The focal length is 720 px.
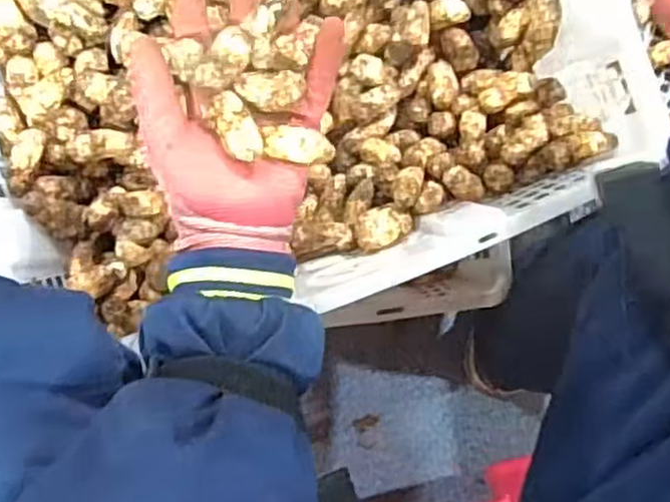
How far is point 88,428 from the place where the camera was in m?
0.349

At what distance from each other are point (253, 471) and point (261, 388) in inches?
2.25

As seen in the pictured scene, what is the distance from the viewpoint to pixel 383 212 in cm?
56.8

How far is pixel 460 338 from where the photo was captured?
0.832m

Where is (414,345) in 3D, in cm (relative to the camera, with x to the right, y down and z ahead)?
(9.0, 10.6, 82.9)

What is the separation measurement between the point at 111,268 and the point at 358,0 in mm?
302

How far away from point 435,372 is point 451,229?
0.334m

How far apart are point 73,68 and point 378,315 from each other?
333 millimetres

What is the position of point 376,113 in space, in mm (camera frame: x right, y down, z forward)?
(34, -115, 596)

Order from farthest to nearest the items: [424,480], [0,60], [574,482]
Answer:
[424,480]
[0,60]
[574,482]

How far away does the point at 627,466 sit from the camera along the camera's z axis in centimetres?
42.7

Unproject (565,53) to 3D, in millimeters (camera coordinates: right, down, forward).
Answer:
(182, -157, 568)

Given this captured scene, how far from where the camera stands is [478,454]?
2.732ft

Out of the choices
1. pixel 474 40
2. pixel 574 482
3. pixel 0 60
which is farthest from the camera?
pixel 474 40

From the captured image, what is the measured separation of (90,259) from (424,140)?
287 millimetres

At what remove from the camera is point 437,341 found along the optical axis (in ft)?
2.730

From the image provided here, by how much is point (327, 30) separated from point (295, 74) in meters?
0.033

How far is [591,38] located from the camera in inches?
21.36

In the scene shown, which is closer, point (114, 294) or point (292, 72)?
point (292, 72)

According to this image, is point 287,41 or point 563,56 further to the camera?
point 563,56

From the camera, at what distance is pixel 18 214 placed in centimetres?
49.5

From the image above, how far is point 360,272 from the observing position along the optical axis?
0.537 meters

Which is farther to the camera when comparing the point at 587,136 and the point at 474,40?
the point at 474,40
